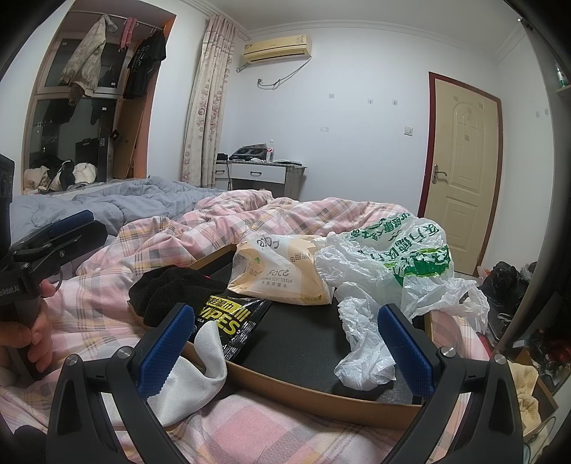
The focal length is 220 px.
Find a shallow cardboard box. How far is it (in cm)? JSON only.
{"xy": [321, 387], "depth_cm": 14.1}
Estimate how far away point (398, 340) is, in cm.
8.2
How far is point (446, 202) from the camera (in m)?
1.72
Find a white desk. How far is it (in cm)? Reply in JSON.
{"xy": [260, 175], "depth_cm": 197.9}
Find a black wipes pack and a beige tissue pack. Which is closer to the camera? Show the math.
Black wipes pack: at (232, 321), depth ≈ 18.9 cm
Beige tissue pack: at (281, 275), depth ≈ 26.6 cm
Compare the depths: 18.9 < 26.6
Closer: black wipes pack
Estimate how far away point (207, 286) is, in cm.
24.4
